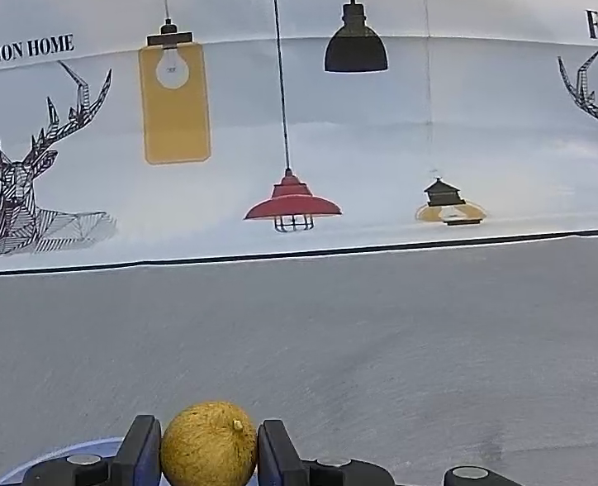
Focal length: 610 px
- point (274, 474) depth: 0.11 metres.
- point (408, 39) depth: 0.54 metres.
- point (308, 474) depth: 0.11 metres.
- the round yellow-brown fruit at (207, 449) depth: 0.12 metres.
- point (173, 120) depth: 0.55 metres.
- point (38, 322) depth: 0.42 metres.
